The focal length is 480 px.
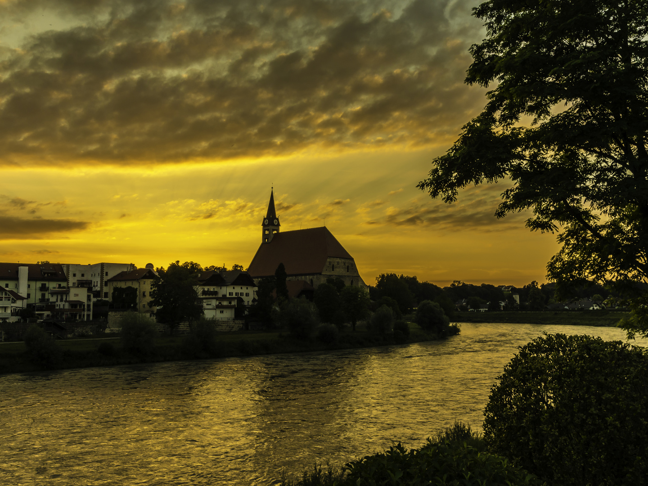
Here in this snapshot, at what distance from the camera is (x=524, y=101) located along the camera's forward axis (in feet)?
38.8

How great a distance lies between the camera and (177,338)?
200 feet

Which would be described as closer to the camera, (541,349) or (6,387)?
(541,349)

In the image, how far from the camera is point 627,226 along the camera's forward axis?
38.5ft

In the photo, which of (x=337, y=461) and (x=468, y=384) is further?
(x=468, y=384)

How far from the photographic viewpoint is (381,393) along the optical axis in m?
28.1

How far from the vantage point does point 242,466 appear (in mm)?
15133

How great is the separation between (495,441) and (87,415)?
22098 millimetres

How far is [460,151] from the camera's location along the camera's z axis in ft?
37.8

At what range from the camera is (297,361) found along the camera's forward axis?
156 feet

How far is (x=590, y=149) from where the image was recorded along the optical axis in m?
11.1

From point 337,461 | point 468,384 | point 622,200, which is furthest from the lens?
point 468,384

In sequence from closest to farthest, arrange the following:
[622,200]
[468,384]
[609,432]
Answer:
1. [609,432]
2. [622,200]
3. [468,384]

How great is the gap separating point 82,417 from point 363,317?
58135mm

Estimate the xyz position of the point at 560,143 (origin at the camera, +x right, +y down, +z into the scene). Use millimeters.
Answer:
(5407, -2267, 11076)

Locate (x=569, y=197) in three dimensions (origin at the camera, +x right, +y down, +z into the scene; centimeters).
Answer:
(542, -101, 1069)

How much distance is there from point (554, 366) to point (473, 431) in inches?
454

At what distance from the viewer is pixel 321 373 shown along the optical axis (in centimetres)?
3790

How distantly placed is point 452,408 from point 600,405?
1781 cm

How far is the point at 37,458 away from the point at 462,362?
34.9 metres

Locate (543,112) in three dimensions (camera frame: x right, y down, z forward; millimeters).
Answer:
(5357, -3184, 11803)

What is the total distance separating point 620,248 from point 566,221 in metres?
1.81

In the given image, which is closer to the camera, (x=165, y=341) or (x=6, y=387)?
(x=6, y=387)
